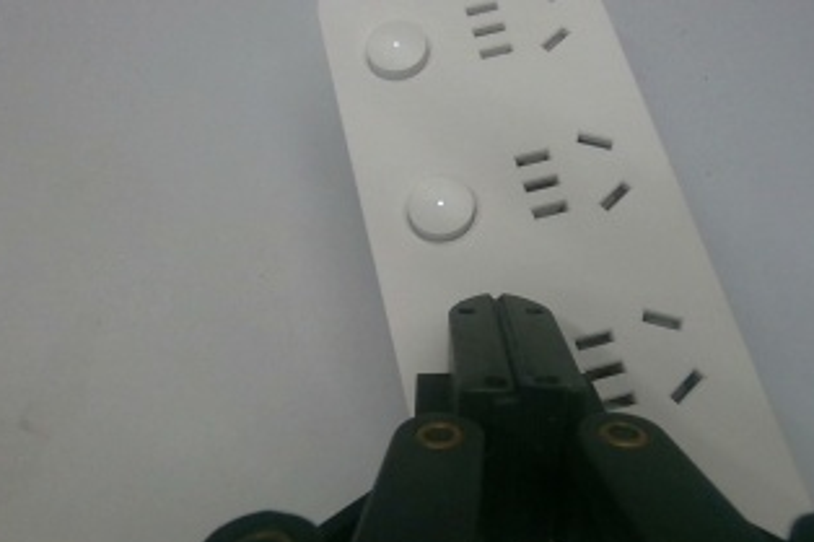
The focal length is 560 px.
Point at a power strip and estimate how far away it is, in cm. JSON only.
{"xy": [522, 200], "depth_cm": 11.4}
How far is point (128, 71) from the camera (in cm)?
16.7
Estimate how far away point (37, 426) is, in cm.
13.9
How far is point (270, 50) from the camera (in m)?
0.17
